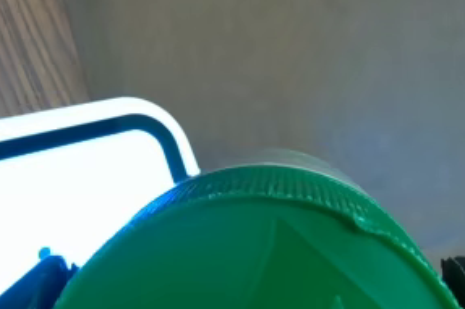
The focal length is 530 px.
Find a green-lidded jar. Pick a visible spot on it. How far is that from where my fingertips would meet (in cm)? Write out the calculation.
Where the fingertips would meet: at (271, 287), depth: about 9.5 cm
Green-lidded jar: at (264, 285), depth: about 7.0 cm
Ahead = object depth - fingertip depth = 7.0 - 9.5 = -2.5 cm
Right of the fingertips: about -0.1 cm
Down from the fingertips: about -0.9 cm
Straight-line distance = sqrt(ahead^2 + right^2 + down^2) = sqrt((-2.5)^2 + (-0.1)^2 + (-0.9)^2) = 2.7 cm
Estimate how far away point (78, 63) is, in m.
0.296
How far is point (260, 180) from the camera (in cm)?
7.5
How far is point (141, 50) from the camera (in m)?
0.291
